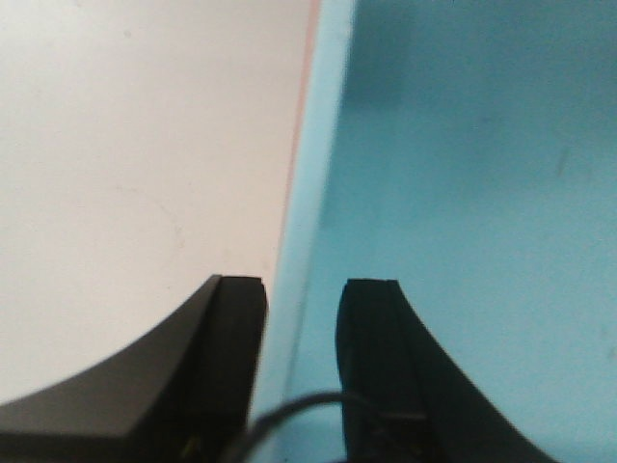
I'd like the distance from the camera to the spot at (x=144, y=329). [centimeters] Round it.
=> That's 23 centimeters.
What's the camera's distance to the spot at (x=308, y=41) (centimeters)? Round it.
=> Its depth is about 22 centimeters.
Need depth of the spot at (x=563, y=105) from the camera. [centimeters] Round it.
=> Estimated at 19 centimeters.
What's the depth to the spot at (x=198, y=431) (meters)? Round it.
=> The depth is 0.07 meters.
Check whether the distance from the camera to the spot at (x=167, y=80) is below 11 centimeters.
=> No
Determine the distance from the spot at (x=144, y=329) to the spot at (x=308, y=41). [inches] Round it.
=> Somewhere around 6 inches.
